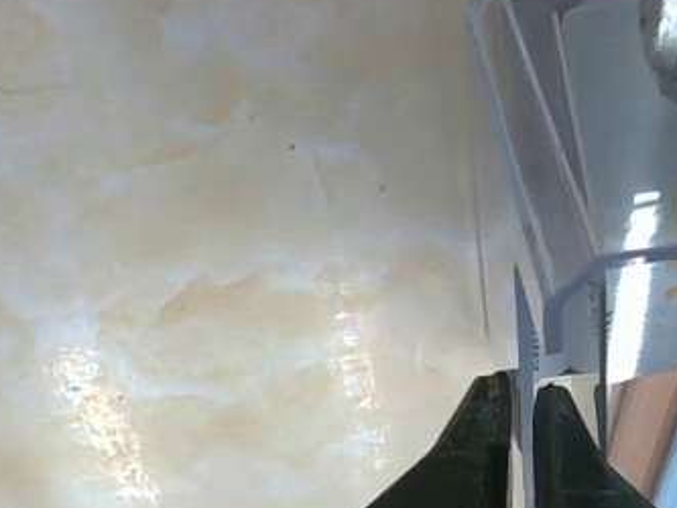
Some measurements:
Question: What distance is the spot at pixel (456, 289) from the camera at, in metres? A rough figure will do. Tell me briefly.
Answer: Maybe 0.18 m.

Question: Are the camera and the spot at pixel (218, 51) less than 0.09 m apart? Write 1 for yes and 0 for no.
Answer: 0

Question: Guess how far the spot at pixel (608, 198) is from the lens. Answer in metres. A rough figure will do. Tell me briefly.
Answer: Roughly 0.15 m from the viewpoint.

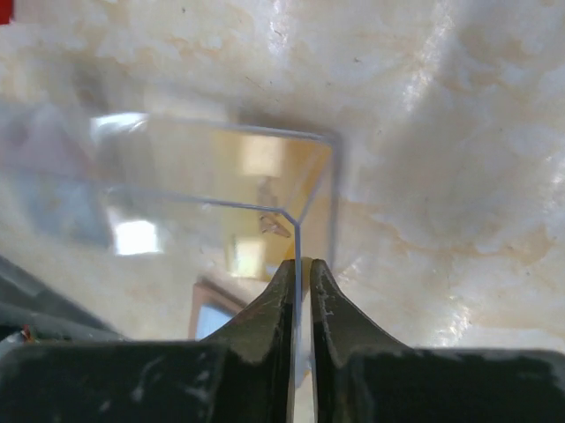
Question: What distance is the spot at pixel (470, 281) from the camera at, in metres? A rough figure will do. Tell me briefly.
Answer: Maybe 0.16 m.

Question: Are the camera and the spot at pixel (196, 283) less than 0.2 m apart? Write 1 for yes and 0 for no.
Answer: 0

Question: Guess how far the spot at pixel (538, 48) is from the lens. Answer in metres. A rough figure will do. Tell me briefly.
Answer: Roughly 0.11 m from the viewpoint.

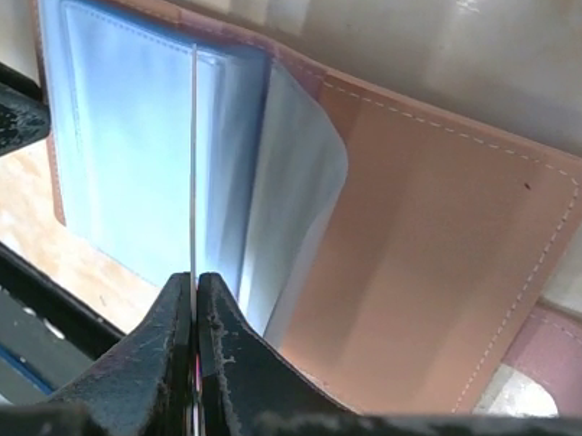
Question: What distance is the spot at pixel (182, 260) from the camera at, in metres? A rough figure will do. Tell me briefly.
Answer: Maybe 0.19 m.

Question: Are the camera and the spot at pixel (38, 413) less than 0.043 m apart? Write 1 for yes and 0 for no.
Answer: 1

Question: Guess how far the spot at pixel (273, 126) is from the lens. Answer in metres. A rough figure will do. Tell me briefly.
Answer: Roughly 0.16 m from the viewpoint.

